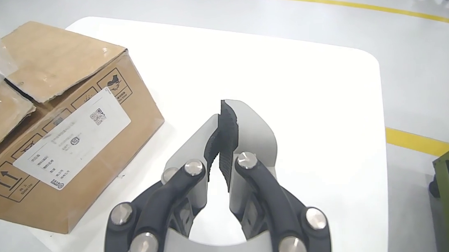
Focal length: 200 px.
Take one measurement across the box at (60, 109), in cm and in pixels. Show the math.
True span ≈ 27.4 cm
Endpoints: (29, 225), (81, 35)
Span in pixels = √((81 − 29)² + (225 − 35)²) = 197 px
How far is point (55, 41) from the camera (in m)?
0.304
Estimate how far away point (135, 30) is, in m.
0.631
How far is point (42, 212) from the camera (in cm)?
23.8
